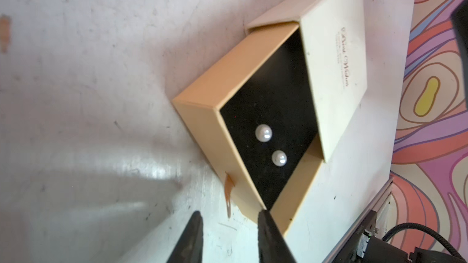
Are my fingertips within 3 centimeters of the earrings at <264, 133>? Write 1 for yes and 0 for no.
0
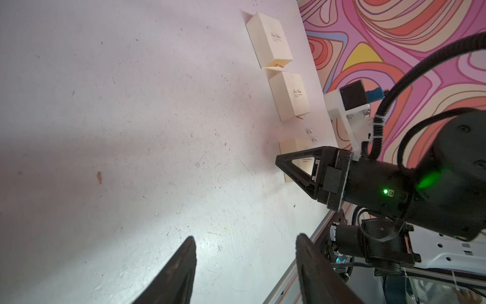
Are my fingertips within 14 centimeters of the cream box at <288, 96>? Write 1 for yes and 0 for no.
0
